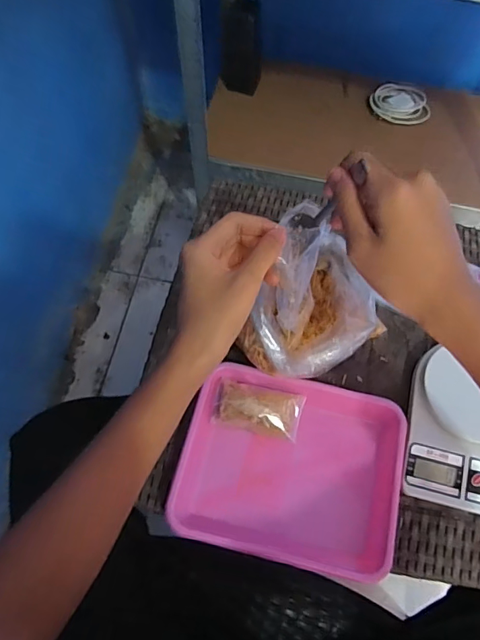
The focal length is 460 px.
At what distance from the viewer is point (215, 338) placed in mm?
346

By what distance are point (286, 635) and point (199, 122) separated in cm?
74.0

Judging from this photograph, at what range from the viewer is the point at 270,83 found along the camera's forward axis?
35.63 inches

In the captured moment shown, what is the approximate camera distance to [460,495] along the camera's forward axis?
47.4cm

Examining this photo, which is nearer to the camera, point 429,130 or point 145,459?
point 145,459

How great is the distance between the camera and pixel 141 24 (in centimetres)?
100.6

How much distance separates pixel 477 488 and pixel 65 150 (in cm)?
79.5

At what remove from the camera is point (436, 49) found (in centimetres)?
88.8

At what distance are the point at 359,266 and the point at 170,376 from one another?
0.154m

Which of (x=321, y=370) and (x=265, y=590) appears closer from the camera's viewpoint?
(x=321, y=370)

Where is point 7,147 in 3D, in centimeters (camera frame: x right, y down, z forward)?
(-32.8, -24.4, 67.1)

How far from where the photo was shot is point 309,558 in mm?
463

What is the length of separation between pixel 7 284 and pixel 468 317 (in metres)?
0.671

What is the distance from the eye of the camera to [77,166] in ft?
2.789

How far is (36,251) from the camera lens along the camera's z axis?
2.587 feet

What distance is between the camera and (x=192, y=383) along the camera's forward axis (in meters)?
0.349

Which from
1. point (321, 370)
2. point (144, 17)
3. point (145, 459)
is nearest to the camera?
point (145, 459)

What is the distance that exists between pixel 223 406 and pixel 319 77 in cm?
73.7

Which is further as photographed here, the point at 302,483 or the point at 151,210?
the point at 151,210

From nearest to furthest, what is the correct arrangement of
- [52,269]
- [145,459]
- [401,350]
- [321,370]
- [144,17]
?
[145,459] < [321,370] < [401,350] < [52,269] < [144,17]

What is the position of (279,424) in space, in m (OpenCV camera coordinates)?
(0.042, 0.111, 0.491)

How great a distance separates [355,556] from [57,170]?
72.8cm

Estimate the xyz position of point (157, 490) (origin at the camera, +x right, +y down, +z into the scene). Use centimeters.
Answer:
(-8.6, 18.2, 50.0)
